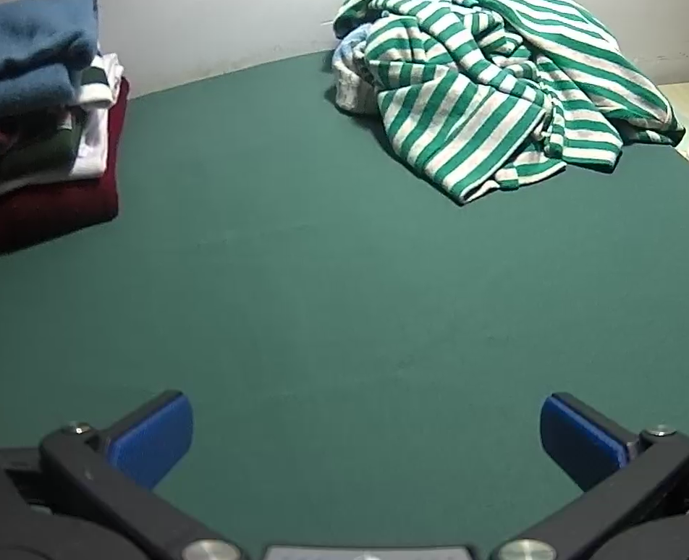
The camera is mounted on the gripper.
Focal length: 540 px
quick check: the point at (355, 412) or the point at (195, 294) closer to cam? The point at (355, 412).
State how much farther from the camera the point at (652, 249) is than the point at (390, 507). Approx. 9.5 cm.
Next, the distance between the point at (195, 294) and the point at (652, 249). Approx. 31.3 cm.
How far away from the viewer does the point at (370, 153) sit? Approx. 43.6 cm.
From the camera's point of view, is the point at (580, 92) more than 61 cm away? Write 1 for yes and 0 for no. 0
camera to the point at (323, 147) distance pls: Approx. 44.7 cm.
